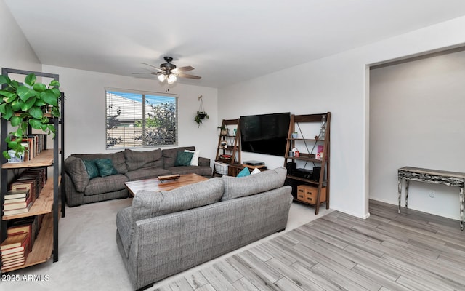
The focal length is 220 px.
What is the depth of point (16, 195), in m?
1.91
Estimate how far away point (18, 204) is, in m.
1.87
